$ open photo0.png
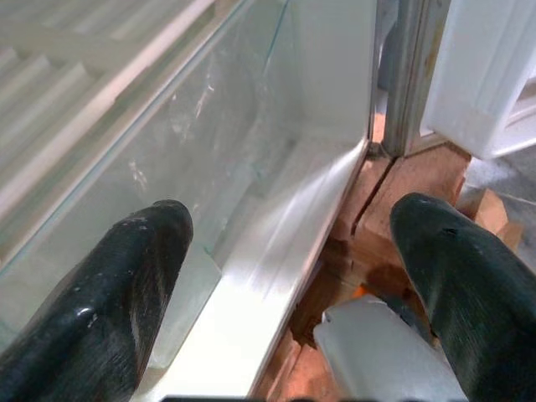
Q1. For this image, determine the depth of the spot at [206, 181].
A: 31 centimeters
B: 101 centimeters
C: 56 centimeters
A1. A

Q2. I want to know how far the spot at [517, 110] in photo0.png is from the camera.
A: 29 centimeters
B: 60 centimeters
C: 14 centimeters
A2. A

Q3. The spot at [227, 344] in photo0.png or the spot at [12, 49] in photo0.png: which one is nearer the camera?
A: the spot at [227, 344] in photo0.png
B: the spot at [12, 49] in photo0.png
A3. B

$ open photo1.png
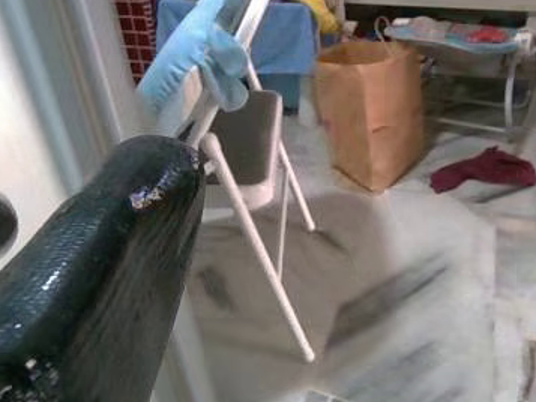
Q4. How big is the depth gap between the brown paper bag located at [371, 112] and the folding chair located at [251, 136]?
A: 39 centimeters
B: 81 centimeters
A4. A

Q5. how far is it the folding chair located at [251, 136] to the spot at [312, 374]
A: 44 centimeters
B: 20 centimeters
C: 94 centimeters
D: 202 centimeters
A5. A

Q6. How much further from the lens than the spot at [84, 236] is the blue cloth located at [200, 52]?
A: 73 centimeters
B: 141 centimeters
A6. A

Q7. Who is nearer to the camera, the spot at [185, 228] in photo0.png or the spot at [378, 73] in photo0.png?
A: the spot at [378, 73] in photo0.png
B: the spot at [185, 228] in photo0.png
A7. B

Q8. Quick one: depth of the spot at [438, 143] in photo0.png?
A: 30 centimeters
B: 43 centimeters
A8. B

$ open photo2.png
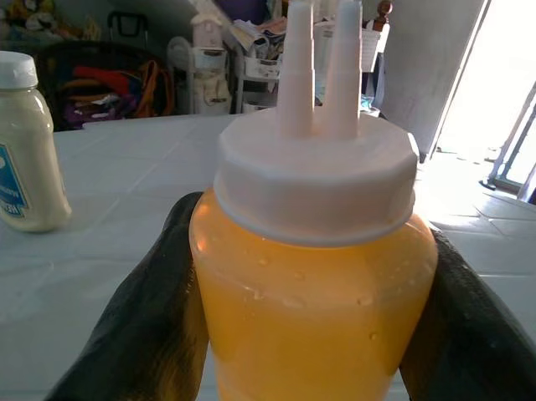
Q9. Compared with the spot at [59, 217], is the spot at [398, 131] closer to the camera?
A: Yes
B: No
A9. A

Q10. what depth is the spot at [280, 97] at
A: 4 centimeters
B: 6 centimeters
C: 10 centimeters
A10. B

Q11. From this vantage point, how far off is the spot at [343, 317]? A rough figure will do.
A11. 6 centimeters

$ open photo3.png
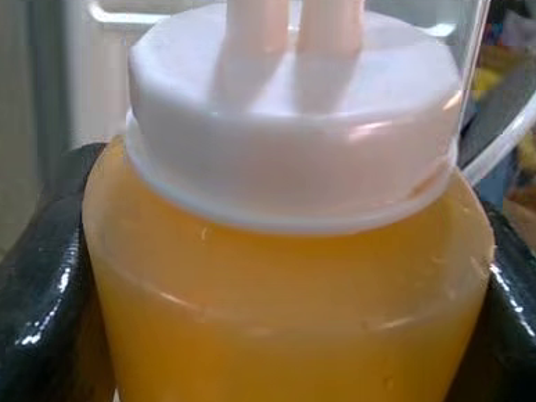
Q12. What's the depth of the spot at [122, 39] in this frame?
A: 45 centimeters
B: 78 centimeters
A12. A

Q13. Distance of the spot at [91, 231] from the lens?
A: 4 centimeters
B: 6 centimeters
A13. B

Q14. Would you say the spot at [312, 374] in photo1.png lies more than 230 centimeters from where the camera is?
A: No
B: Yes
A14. A

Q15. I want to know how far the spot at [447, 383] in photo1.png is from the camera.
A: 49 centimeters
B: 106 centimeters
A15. B

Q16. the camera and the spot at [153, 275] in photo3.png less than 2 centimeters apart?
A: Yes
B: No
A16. B

